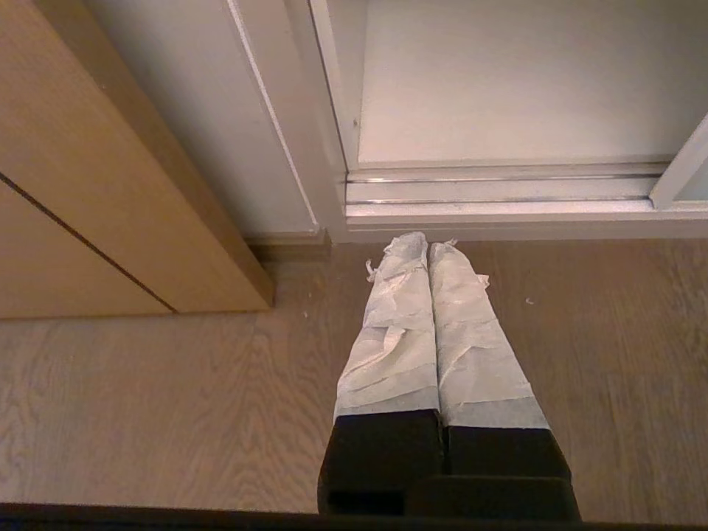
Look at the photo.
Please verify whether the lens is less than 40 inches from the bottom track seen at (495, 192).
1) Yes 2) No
1
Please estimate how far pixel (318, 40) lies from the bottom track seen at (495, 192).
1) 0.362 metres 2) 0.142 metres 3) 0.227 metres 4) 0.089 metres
1
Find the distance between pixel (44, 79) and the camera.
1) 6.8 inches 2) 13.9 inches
2
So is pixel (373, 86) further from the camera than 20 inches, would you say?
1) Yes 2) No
1
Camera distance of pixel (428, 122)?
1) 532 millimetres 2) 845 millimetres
2
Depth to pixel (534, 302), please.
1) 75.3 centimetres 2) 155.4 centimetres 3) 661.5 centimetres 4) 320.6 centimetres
1
